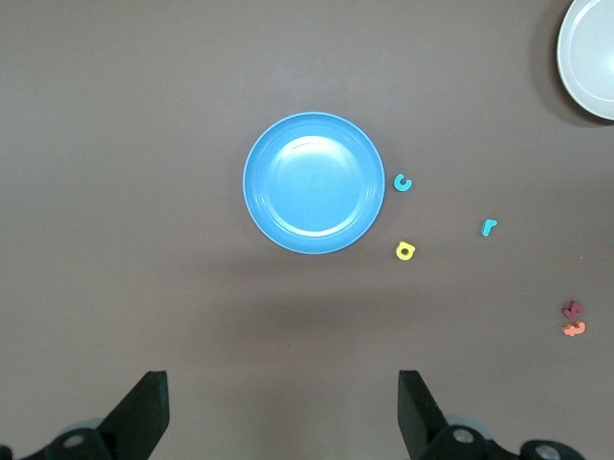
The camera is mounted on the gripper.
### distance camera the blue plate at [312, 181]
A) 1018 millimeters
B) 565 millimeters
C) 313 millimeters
B

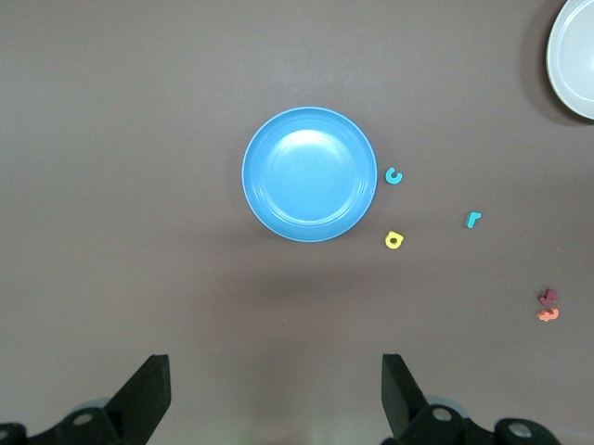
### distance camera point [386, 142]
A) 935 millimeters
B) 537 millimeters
B

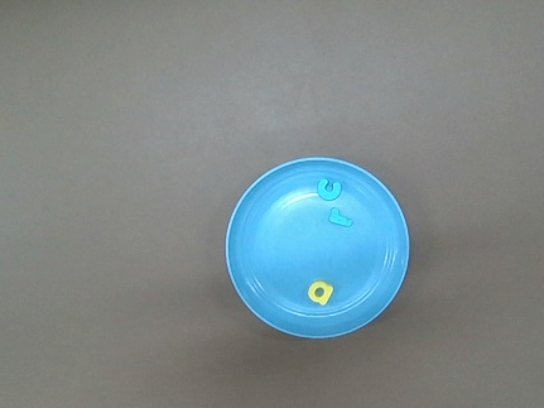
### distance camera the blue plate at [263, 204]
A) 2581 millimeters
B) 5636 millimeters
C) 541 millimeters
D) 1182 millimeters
C

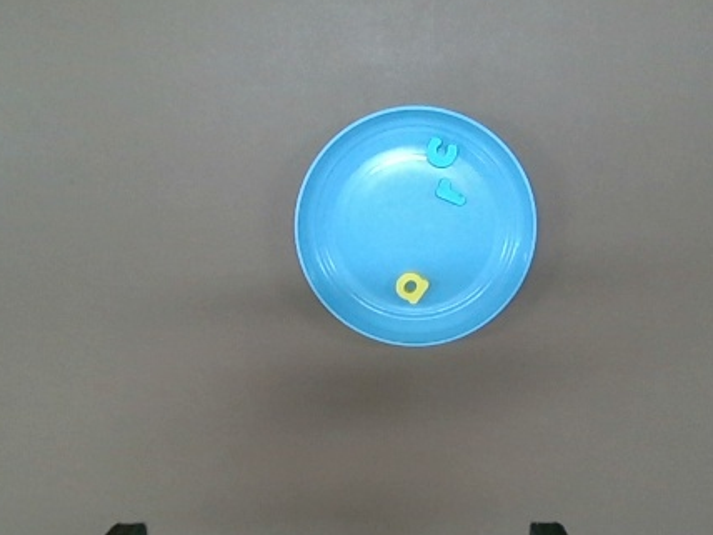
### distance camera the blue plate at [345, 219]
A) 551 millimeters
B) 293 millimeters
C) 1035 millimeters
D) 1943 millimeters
A

